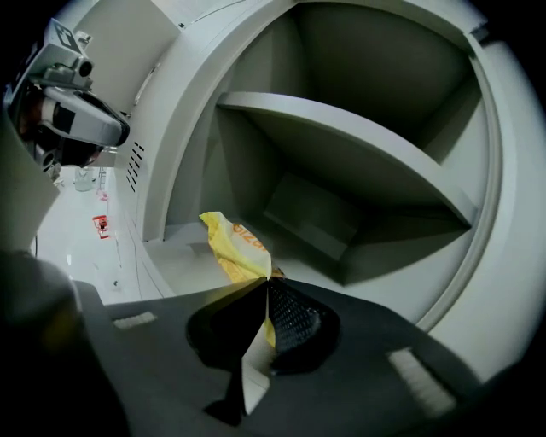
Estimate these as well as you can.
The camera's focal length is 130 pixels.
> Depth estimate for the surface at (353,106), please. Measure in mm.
261 mm
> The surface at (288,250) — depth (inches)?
12.4 in
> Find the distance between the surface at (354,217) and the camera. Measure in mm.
379 mm
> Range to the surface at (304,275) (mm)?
243 mm
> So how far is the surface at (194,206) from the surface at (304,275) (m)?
0.246 m
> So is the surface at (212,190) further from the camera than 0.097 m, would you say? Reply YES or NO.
YES
